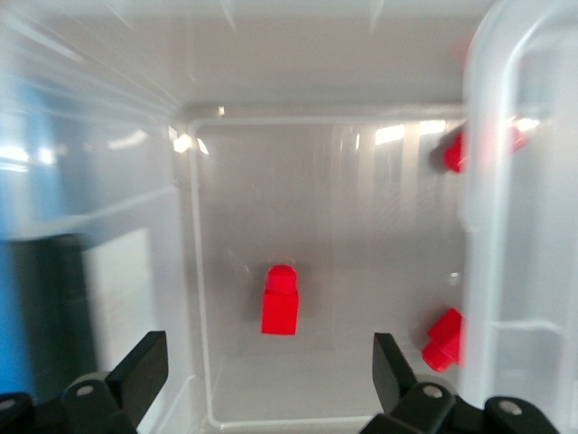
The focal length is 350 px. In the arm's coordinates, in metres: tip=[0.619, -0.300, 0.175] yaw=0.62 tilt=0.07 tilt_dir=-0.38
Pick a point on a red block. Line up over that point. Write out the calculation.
Red block: pixel (281, 301)
Where the gripper would land: (273, 259)
Offset right in the picture: about 0.006 m
Offset up in the picture: about -0.028 m
Picture right, in the arm's axes = (cos(yaw), sin(yaw)) = (cos(0.62), sin(0.62)) = (0.814, 0.581)
Picture up, in the arm's axes = (-sin(yaw), cos(yaw)) = (-0.581, 0.814)
Move = offset right * picture right + offset up * picture up = 0.006 * (0.814, 0.581) + (-0.028) * (-0.581, 0.814) = (0.021, -0.019) m
New position = tip + move = (0.619, -0.300) + (0.021, -0.019) = (0.640, -0.319) m
Distance to move = sqrt(0.021^2 + (-0.019)^2) = 0.028 m
Lined up already (within 0.02 m)? 0.028 >= 0.02, so no
